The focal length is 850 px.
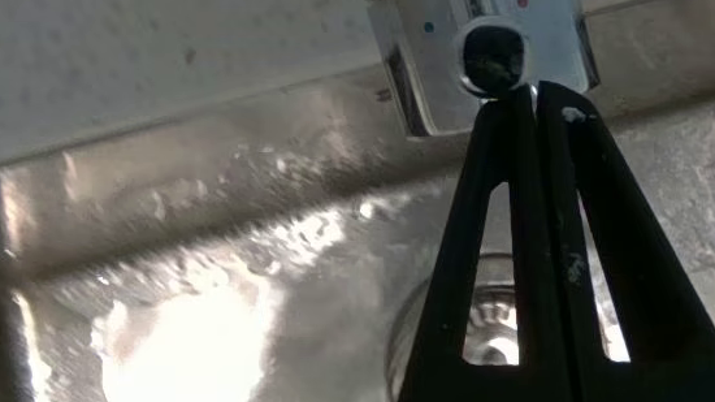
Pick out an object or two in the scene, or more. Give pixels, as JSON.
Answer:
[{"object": "small lever knob", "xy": [492, 57]}]

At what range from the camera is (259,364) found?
402mm

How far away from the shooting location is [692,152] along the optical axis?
1.260ft

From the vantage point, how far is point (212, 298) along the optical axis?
0.406m

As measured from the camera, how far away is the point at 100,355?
0.417 m

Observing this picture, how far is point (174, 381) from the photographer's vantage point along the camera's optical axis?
0.409m

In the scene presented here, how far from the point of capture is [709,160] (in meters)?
0.384

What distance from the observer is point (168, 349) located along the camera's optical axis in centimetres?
41.1

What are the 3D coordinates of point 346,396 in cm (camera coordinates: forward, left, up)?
(40.1, 0.4, -8.9)

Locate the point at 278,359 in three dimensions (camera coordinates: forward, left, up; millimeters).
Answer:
(402, 35, -72)

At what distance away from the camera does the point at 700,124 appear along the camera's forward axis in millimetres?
382
